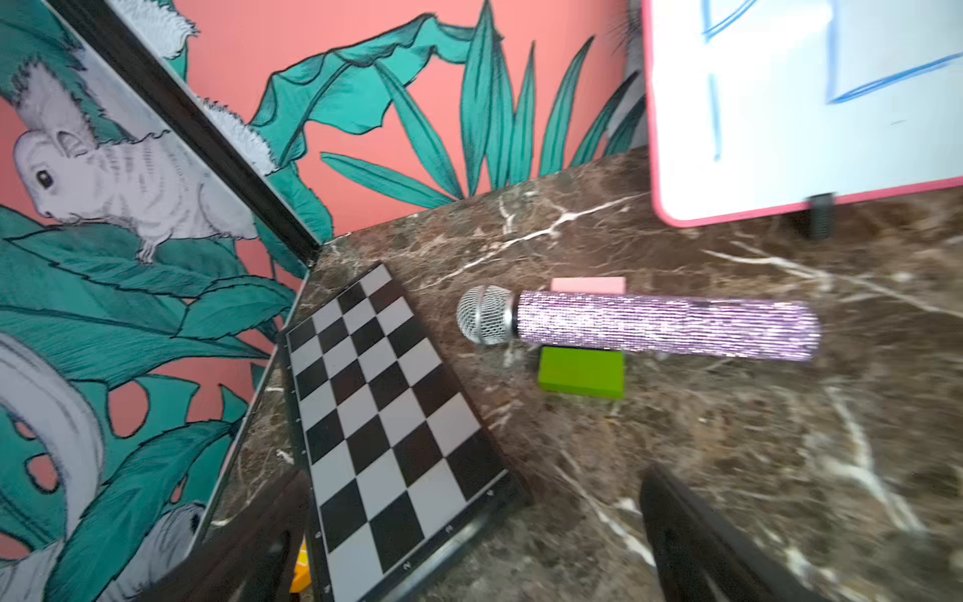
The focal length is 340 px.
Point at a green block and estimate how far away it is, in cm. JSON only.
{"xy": [573, 370], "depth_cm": 25.2}
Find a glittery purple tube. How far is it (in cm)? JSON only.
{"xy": [627, 322], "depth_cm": 23.9}
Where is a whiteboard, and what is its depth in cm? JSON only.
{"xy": [807, 97], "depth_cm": 23.8}
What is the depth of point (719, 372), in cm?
23.1
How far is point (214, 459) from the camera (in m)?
0.38
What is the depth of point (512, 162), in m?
0.45
